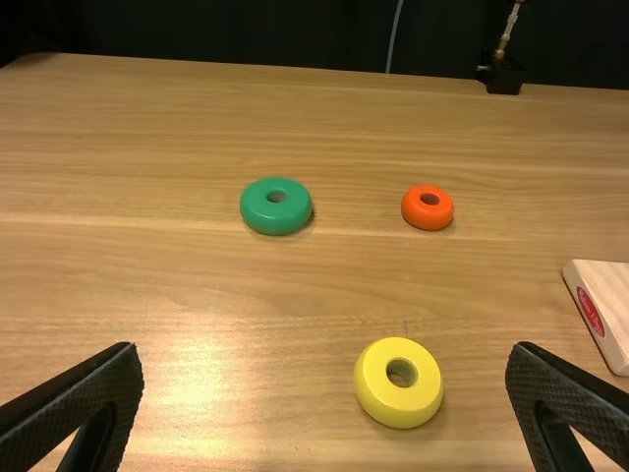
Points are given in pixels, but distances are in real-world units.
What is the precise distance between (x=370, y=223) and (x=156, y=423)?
20.8 cm

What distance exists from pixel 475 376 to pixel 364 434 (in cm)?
7.7

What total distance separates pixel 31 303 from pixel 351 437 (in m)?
0.216

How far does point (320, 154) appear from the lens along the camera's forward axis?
39.6 cm

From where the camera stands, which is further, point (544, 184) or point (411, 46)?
point (411, 46)

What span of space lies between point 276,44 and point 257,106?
164 millimetres

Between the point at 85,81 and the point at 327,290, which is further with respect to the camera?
the point at 85,81

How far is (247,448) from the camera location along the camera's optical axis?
0.192 meters

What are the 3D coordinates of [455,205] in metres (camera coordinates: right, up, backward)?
(0.125, 0.026, -0.349)

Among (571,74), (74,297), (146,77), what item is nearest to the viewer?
(74,297)

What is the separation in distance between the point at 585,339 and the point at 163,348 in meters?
0.269

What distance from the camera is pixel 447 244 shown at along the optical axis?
311 millimetres

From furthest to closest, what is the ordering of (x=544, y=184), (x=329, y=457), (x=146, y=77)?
(x=146, y=77) → (x=544, y=184) → (x=329, y=457)

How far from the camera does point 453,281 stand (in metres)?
0.282

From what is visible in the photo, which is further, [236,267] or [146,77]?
[146,77]

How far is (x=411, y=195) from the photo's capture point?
1.060ft

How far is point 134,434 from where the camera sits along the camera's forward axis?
0.634ft

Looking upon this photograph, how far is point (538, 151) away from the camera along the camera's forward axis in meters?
0.431

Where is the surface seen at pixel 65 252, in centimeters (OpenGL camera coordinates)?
(-18.5, -1.3, -27.9)

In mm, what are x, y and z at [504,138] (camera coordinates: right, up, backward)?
(220, 113, -449)

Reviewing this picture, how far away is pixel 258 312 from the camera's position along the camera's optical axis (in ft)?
0.826

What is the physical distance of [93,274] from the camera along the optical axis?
266 mm

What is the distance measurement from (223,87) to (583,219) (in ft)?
1.428
